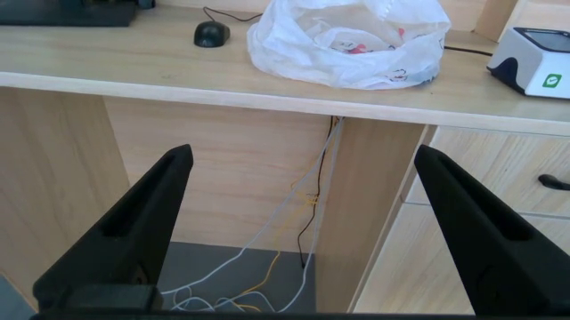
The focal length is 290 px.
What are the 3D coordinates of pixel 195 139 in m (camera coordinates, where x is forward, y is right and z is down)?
(0.976, -0.295, -0.088)

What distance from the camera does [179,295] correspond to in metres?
1.134

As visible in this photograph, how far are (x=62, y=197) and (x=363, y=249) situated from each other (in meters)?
0.793

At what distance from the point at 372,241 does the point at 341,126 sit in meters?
0.404

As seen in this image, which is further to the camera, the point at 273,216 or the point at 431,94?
the point at 273,216

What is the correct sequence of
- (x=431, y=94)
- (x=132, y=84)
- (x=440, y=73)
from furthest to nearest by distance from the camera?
(x=440, y=73) > (x=431, y=94) > (x=132, y=84)

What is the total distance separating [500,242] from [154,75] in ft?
1.308

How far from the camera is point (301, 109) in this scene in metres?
0.352

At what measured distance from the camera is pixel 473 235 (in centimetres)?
9.2

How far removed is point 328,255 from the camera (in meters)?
0.965

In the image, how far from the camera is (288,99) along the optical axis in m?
0.345

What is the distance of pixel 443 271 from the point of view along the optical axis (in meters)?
0.545

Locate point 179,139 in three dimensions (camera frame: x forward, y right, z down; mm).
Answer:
(981, -351, -89)

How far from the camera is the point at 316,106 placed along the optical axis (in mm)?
348

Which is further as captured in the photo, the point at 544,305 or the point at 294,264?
the point at 294,264

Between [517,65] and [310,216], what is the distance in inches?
32.63

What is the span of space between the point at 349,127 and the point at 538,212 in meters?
0.440

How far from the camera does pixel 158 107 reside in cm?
91.5

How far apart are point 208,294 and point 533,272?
1.224 m

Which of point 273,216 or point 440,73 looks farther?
point 273,216

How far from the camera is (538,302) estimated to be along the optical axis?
0.067 meters

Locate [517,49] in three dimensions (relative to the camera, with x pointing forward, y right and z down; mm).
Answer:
(424, 342, -171)

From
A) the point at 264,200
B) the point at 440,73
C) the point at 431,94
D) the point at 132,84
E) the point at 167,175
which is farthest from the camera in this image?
the point at 264,200
